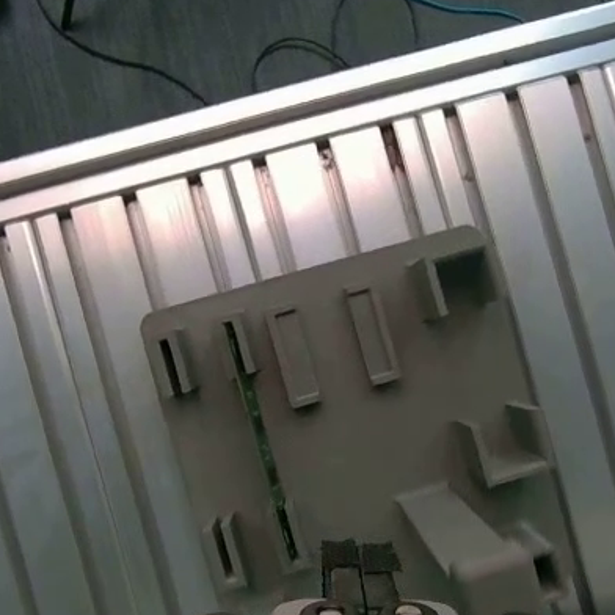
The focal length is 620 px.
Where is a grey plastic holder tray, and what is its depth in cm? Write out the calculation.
Location: (380, 360)
Opposite edges: (194, 503), (537, 408)
Size in pixels = sqrt((537 - 194)**2 + (503 - 408)**2) = 356 px
Real size ~ 19.9 cm
Distance = focal length * real size / size in pixels = 620 * 19.9 / 356 = 34.7 cm
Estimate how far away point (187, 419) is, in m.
0.360
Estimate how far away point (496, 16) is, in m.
1.253
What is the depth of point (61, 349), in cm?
36.5
